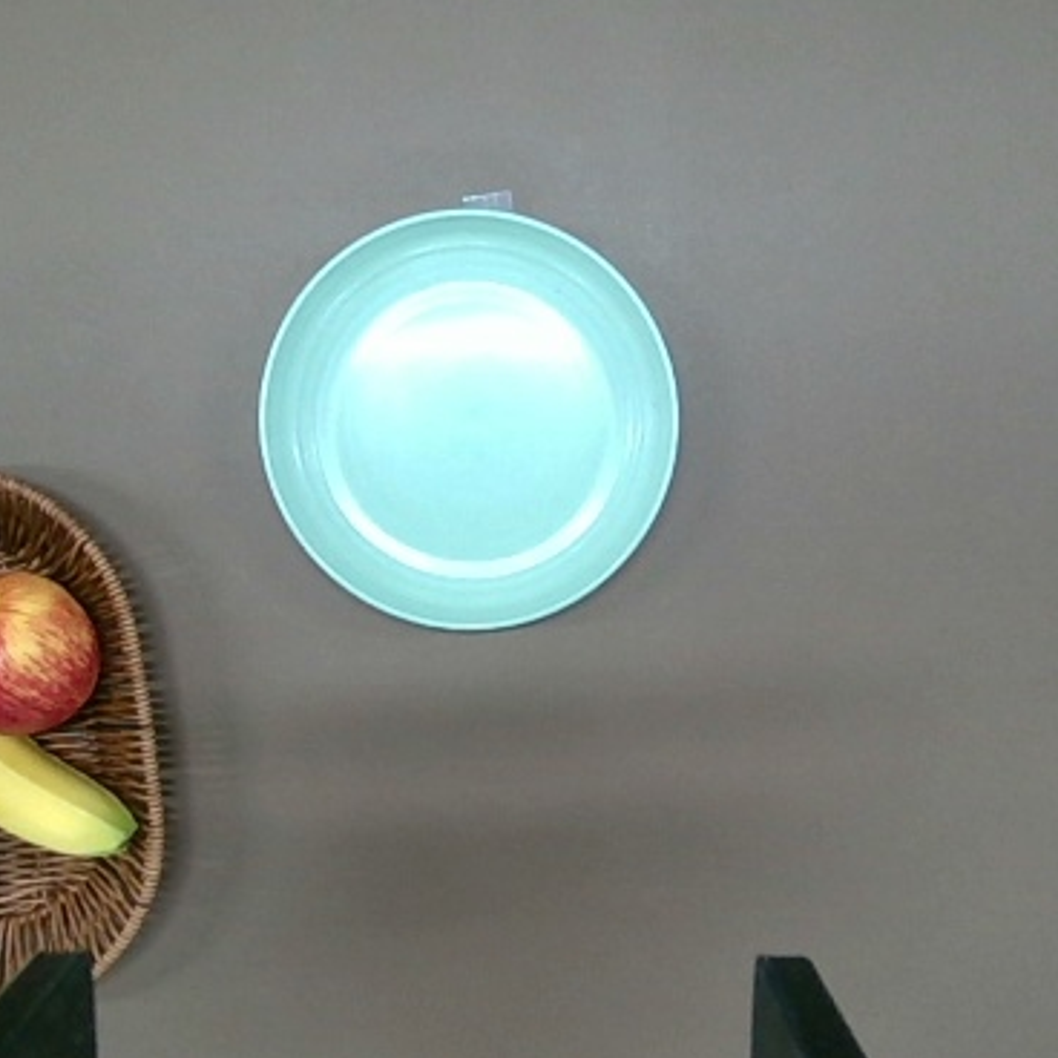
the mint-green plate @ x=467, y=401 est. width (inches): 7.8
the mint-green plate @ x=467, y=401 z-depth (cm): 54.3
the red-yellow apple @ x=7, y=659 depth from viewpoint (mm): 496
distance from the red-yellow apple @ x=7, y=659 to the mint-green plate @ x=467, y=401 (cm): 24.3
